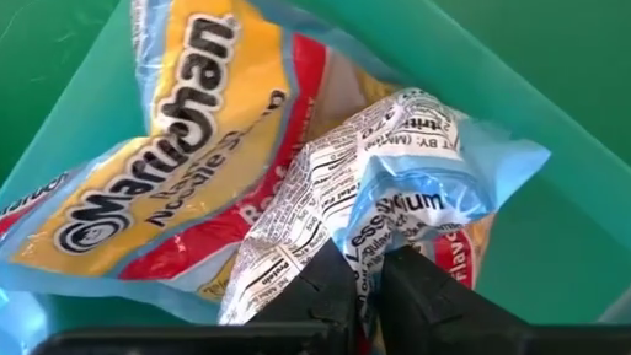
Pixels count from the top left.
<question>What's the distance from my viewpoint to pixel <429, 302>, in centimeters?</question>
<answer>6.4 centimeters</answer>
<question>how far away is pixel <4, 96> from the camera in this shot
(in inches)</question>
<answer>7.9 inches</answer>
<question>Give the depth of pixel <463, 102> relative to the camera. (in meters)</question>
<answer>0.188 meters</answer>
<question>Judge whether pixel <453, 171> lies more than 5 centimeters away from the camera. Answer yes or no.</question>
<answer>yes</answer>
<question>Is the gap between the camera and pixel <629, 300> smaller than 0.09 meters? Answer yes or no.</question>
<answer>no</answer>
